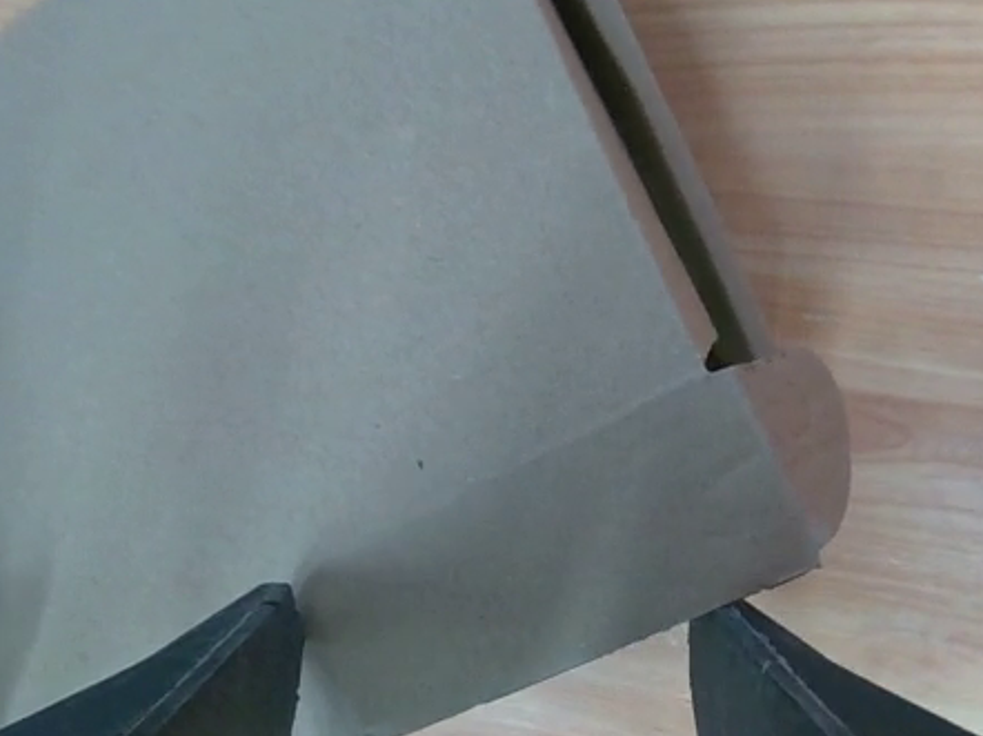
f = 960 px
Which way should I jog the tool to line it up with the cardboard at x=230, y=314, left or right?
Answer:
Easy: left.
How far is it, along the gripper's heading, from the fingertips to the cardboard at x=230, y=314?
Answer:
Roughly 4.5cm ahead of the tips.
